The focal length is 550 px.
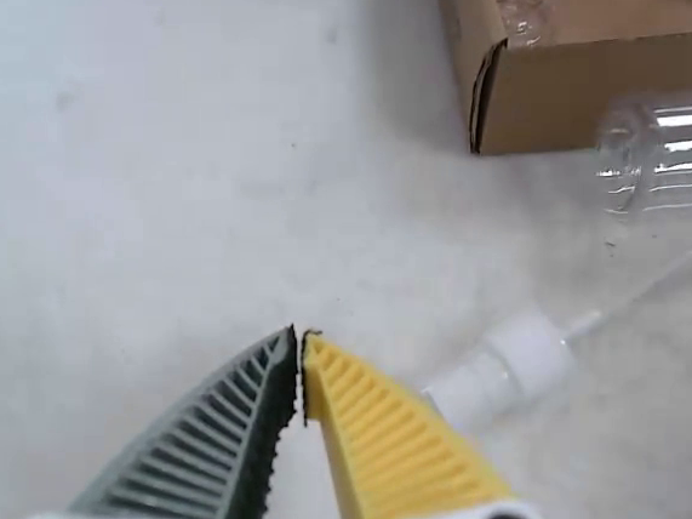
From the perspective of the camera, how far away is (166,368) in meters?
0.187

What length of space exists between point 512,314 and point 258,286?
89 millimetres

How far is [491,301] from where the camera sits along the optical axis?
7.28 inches

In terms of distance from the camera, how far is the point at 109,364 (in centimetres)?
19.5

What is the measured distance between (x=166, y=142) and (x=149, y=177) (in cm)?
2.0

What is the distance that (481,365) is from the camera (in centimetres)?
17.1

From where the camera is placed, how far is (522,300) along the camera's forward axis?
0.184 m

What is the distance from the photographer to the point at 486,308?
0.603ft

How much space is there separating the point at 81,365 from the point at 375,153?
13.8 cm

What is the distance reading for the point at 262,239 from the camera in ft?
0.693

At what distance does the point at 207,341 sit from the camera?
0.624 ft

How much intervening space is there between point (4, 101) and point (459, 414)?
266 mm

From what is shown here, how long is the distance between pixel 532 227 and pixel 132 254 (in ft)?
0.498

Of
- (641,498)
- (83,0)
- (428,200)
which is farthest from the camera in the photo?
(83,0)

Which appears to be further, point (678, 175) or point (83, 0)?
point (83, 0)

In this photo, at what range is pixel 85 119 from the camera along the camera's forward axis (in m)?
0.258

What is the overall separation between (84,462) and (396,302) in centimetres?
11.5

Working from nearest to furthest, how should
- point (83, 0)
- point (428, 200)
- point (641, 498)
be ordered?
point (641, 498) → point (428, 200) → point (83, 0)

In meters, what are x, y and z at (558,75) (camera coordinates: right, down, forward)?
(0.070, -0.061, 0.184)

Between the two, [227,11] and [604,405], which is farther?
[227,11]

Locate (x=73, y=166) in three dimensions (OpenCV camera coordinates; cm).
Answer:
(-12.1, -4.1, 24.3)

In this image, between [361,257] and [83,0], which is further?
[83,0]

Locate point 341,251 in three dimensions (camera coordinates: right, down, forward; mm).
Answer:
(-2, -3, 203)
